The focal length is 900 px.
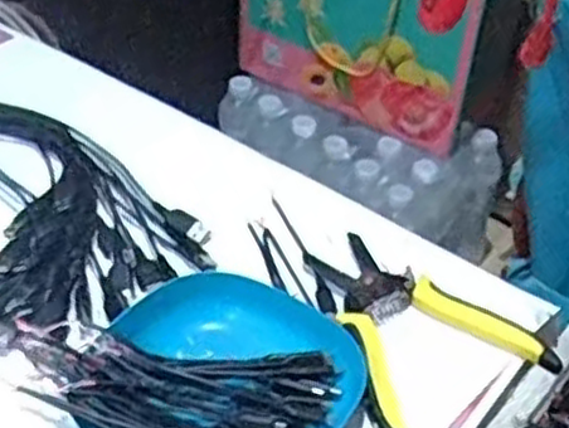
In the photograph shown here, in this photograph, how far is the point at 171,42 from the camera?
1210 mm

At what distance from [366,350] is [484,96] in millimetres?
665

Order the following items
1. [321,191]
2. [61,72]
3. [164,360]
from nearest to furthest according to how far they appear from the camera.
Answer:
1. [164,360]
2. [321,191]
3. [61,72]

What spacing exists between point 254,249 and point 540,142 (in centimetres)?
44.5

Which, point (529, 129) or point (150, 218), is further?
point (529, 129)

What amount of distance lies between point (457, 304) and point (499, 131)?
2.093ft

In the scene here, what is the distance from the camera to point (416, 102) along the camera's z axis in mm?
1075

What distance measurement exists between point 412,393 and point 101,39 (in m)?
0.837

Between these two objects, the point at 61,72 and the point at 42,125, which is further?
the point at 61,72

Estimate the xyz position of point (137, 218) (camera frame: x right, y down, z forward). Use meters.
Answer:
(-0.095, 0.003, 0.600)

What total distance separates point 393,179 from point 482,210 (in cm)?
16.8

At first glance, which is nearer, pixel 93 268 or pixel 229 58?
pixel 93 268

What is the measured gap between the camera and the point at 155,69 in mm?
1227

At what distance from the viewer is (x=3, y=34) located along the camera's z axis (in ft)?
2.495

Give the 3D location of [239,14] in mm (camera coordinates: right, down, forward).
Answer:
(-56, -256, 1179)

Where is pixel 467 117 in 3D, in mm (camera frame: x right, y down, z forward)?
(230, -121, 1127)

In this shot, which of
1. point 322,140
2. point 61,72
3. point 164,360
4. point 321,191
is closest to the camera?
point 164,360

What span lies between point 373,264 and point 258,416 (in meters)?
0.141

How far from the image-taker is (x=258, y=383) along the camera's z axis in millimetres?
493

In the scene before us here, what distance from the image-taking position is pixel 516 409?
0.762 metres

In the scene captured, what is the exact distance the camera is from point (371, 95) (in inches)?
43.98

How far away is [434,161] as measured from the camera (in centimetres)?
110.0

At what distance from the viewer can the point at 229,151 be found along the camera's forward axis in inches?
26.45
